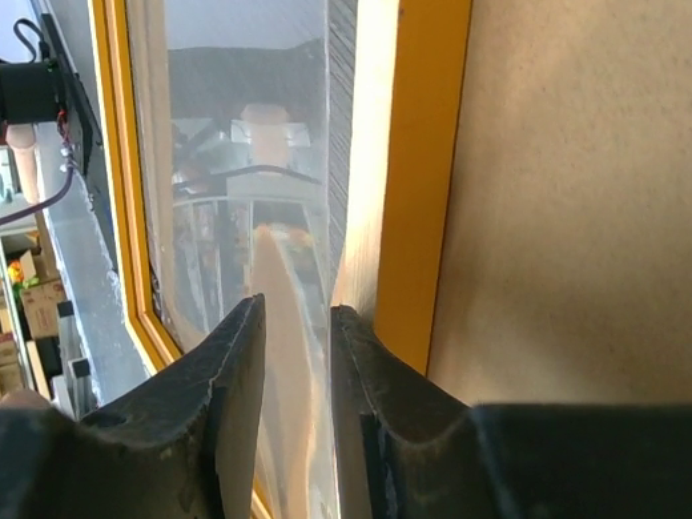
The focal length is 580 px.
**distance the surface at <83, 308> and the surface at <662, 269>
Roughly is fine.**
85 cm

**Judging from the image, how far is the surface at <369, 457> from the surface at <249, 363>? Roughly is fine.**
6 cm

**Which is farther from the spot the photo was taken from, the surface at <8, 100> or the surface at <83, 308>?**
The surface at <83, 308>

